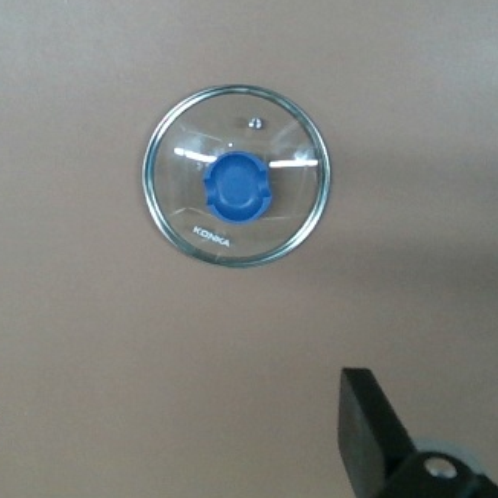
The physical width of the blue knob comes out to 5.3 centimeters.
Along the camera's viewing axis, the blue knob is 49.9 centimeters out.
